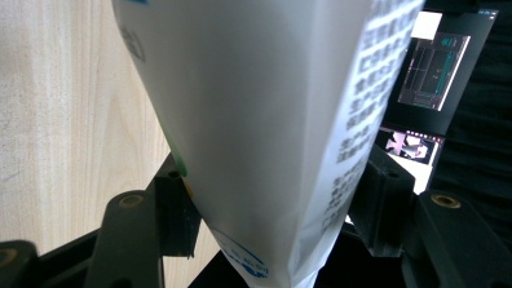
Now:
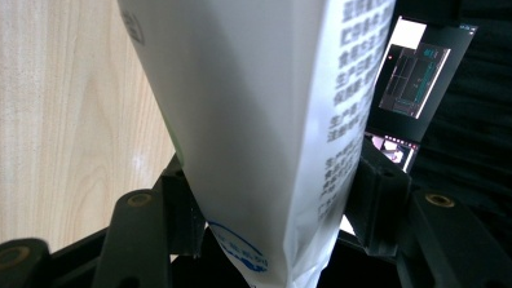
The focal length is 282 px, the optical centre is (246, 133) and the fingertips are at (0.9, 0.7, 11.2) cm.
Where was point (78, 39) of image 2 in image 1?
[100, 60]
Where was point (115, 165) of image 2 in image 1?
[141, 181]
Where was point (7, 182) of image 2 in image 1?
[42, 204]
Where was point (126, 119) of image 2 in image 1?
[149, 134]
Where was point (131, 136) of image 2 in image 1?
[154, 150]
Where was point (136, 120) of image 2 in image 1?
[158, 135]
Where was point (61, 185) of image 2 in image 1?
[91, 203]
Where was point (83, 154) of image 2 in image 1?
[110, 172]
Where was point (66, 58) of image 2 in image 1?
[90, 80]
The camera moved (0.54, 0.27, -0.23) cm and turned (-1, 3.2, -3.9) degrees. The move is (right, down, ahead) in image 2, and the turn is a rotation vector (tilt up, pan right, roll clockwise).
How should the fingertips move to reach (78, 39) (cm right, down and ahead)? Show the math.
Same point in image 1: (100, 60)
Lens distortion: small
Without the rotation = (100, 60) rotated by (1, -3.2, 3.9) degrees = (84, 42)
Shift in x = 84 - 78 = 6 px, too small to triangulate
Depth ~ 17.6 cm
Right of the camera ~ -10.6 cm
Down from the camera ~ -6.0 cm
Offset = (right, down, depth) - fingertips = (-10.6, -6.0, 17.6) - (0.9, 0.7, 11.2) = (-11.5, -6.7, 6.4) cm
Is that point where the fingertips would close? no
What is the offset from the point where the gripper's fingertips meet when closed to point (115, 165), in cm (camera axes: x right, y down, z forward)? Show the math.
Same point in image 1: (141, 181)
Lens distortion: small
Without the rotation = (141, 181) rotated by (1, -3.2, 3.9) degrees = (120, 169)
Shift in x = 120 - 115 = 5 px, too small to triangulate
Depth ~ 24.7 cm
Right of the camera = (x - centre x) * depth / focal length = (115 - 246) * 24.7 / 282 = -11.5 cm
Down from the camera = (y - centre y) * depth / focal length = (165 - 133) * 24.7 / 282 = 2.8 cm
Offset = (right, down, depth) - fingertips = (-11.5, 2.8, 24.7) - (0.9, 0.7, 11.2) = (-12.4, 2.1, 13.5) cm
Is that point where the fingertips would close? no
